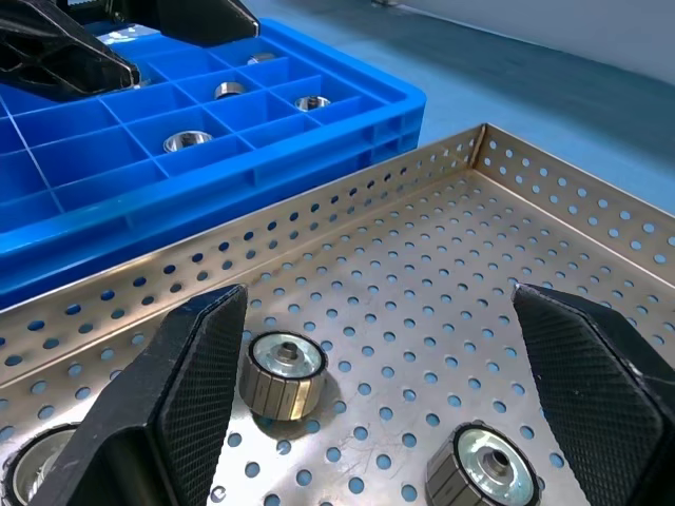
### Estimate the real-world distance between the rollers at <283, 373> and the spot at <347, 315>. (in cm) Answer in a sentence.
In the real scene, the rollers at <283, 373> and the spot at <347, 315> are separated by 6.3 centimetres, point to point.

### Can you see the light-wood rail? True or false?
false

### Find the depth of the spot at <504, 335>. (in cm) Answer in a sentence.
Seen from the camera, the spot at <504, 335> lies at a depth of 21.5 centimetres.

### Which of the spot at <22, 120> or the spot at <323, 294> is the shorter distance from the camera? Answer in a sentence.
When the spot at <22, 120> and the spot at <323, 294> are compared by distance to the camera, the closer is the spot at <323, 294>.

